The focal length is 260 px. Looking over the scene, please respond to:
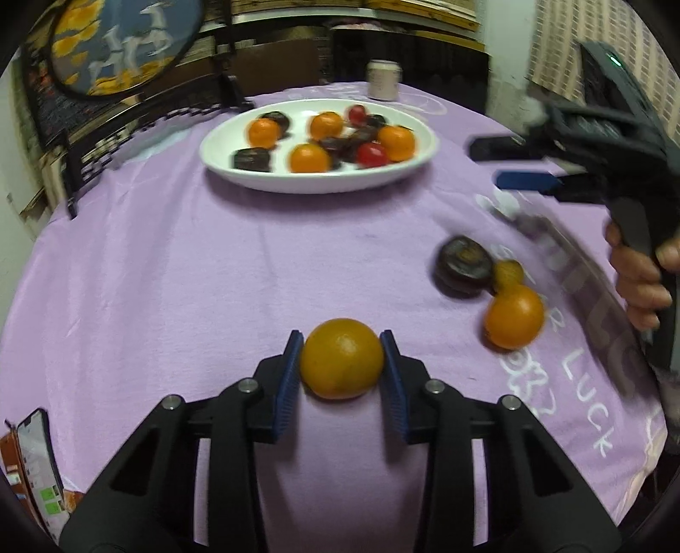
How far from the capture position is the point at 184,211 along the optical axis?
0.21 m

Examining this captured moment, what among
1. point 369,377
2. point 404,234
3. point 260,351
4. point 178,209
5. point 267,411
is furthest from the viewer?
point 178,209

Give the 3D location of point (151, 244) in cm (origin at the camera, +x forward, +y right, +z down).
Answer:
(18.1, -16.2, -2.2)

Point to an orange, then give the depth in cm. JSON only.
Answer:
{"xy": [342, 362], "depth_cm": 9.6}

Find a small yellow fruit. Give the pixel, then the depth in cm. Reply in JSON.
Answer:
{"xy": [508, 275], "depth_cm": 14.1}

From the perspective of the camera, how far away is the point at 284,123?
0.27 m

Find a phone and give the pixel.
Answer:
(36, 464)

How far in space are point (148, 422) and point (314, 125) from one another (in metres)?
0.29

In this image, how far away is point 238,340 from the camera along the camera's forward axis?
0.13m

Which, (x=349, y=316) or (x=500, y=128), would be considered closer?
(x=349, y=316)

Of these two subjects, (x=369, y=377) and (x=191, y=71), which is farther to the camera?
(x=191, y=71)

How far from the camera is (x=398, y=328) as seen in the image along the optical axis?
14.0 centimetres

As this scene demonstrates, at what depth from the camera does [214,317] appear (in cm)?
14.1

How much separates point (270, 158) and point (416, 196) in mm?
139

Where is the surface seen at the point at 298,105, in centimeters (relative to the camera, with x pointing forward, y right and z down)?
(32.8, -6.1, -24.3)

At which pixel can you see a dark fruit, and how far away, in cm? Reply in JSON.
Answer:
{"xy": [463, 266], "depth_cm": 14.1}

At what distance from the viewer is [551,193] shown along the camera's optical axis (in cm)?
16.5

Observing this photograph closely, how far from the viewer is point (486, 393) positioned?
11.1cm

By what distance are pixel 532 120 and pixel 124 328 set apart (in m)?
1.78

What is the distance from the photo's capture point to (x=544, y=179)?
15.8 centimetres

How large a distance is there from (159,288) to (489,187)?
1.041 feet
